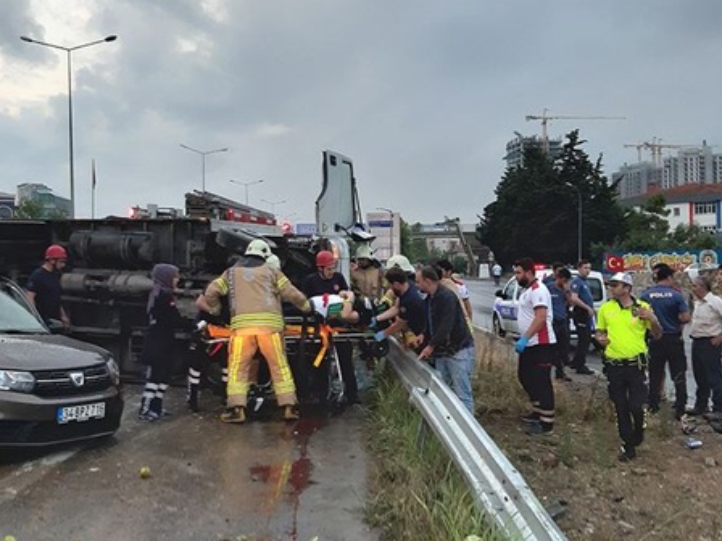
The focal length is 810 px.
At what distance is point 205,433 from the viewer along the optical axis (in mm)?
7453

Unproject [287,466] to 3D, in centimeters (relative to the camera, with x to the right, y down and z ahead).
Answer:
(-58, 155, 642)

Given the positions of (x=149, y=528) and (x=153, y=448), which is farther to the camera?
(x=153, y=448)

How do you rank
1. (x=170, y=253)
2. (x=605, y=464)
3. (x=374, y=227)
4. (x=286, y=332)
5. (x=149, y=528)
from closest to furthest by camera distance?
(x=149, y=528) → (x=605, y=464) → (x=286, y=332) → (x=170, y=253) → (x=374, y=227)

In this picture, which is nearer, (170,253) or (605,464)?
(605,464)

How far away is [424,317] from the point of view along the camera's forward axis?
8148 millimetres

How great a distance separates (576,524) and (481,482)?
134 centimetres

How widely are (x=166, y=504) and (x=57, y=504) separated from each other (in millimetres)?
707

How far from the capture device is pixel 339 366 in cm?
866

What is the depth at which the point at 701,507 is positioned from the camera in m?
5.96

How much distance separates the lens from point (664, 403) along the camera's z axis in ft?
32.5

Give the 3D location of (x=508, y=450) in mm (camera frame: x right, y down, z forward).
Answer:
(1315, 1609, 7380)

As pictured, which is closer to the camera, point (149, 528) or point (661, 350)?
point (149, 528)

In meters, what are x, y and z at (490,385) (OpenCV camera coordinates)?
(1.55, 1.38, 9.88)

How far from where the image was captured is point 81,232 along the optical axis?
10.6 meters

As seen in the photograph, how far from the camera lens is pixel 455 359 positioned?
7552 mm

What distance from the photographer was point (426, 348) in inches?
288

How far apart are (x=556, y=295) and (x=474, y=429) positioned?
7.19 meters

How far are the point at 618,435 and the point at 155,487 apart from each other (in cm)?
474

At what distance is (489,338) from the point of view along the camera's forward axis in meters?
14.2

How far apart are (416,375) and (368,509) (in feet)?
6.25

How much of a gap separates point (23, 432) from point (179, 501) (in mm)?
1433

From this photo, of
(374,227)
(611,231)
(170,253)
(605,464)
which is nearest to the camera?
(605,464)
